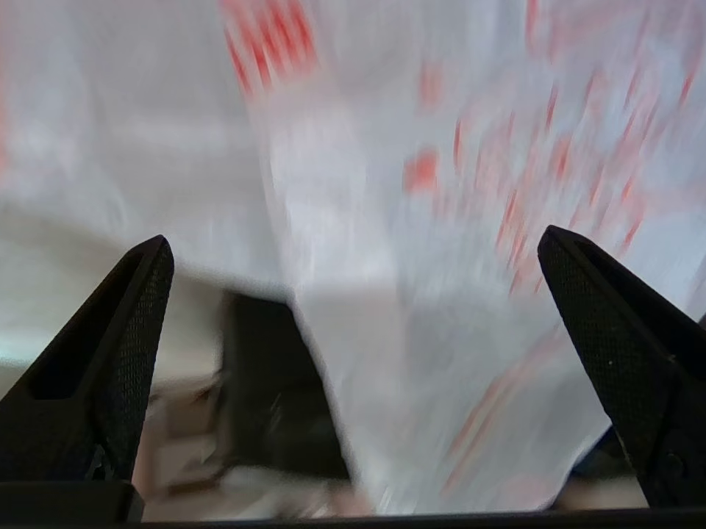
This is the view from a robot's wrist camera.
The surface at x=185, y=26 has a depth from the camera of twenty-five centimetres.
The surface at x=46, y=49 has a depth from the camera of twenty-five centimetres.
The surface at x=1, y=333 has a depth from the camera of sixty-four centimetres.
